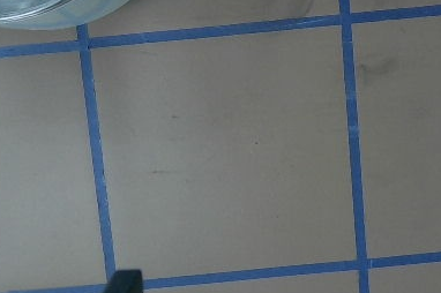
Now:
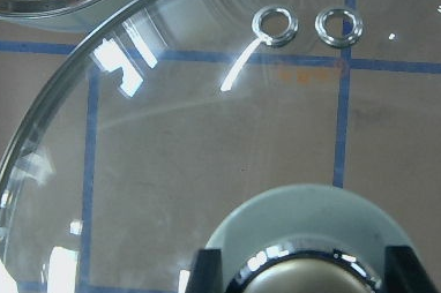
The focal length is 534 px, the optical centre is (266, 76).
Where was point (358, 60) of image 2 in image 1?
[358, 14]
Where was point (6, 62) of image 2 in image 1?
out of view
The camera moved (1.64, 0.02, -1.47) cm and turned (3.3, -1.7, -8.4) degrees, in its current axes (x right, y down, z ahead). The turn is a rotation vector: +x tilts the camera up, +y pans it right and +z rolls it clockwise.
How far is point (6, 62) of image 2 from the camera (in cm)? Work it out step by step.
Same point in image 1: out of view, so can't triangulate
Depth ≈ 51.6 cm
